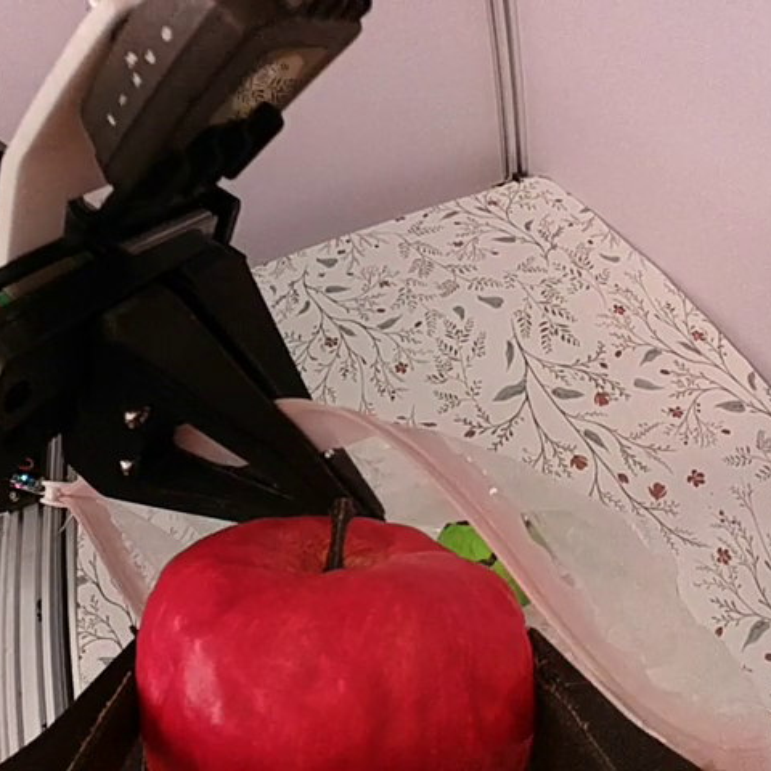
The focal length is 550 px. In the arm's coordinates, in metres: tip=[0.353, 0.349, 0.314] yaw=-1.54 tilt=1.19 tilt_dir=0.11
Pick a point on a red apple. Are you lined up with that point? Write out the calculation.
Red apple: pixel (389, 659)
Going straight down, the gripper lands at: (337, 661)
Gap right in the picture ≈ 0.014 m
Gap up in the picture ≈ -0.007 m
Picture right, in the arm's axes = (cos(yaw), sin(yaw)) = (cos(-1.54), sin(-1.54)) = (0.031, -1.000)
Picture up, in the arm's axes = (-sin(yaw), cos(yaw)) = (1.000, 0.031)
Move = gap right * picture right + gap up * picture up = 0.014 * (0.031, -1.000) + (-0.007) * (1.000, 0.031) = (-0.007, -0.014) m
Goal = tip + move = (0.353, 0.349) + (-0.007, -0.014) = (0.346, 0.335) m
Length of the move = sqrt((-0.007)^2 + (-0.014)^2) = 0.016 m
Lined up (within 0.02 m)? 0.016 < 0.02, so yes
